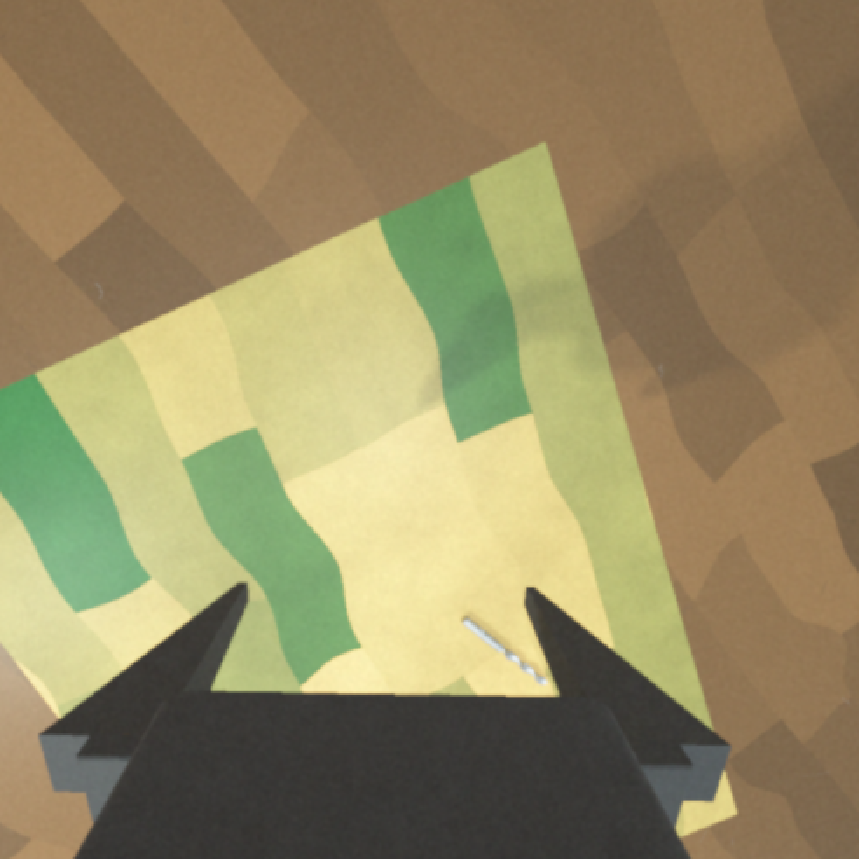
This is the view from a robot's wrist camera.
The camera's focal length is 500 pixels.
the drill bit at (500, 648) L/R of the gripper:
right
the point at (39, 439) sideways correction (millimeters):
left by 159
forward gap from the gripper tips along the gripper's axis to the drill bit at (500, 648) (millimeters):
86
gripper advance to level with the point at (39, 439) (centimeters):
8.0
